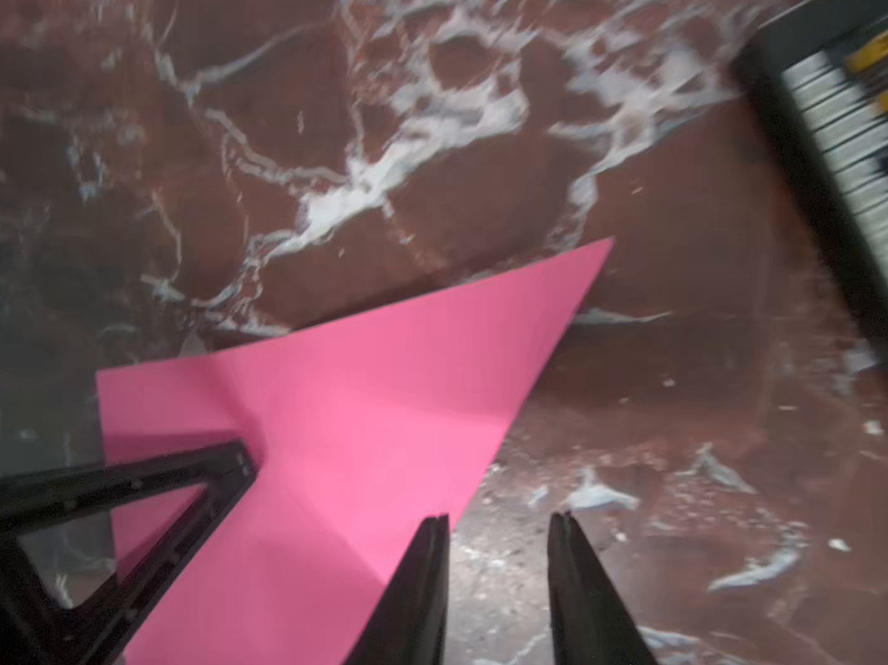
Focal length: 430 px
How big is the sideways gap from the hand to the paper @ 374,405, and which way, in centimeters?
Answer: Roughly 4.7 cm left.
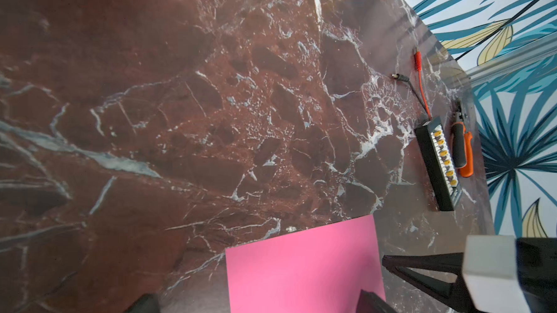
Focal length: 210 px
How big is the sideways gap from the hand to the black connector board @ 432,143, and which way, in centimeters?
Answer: Roughly 28.1 cm right.
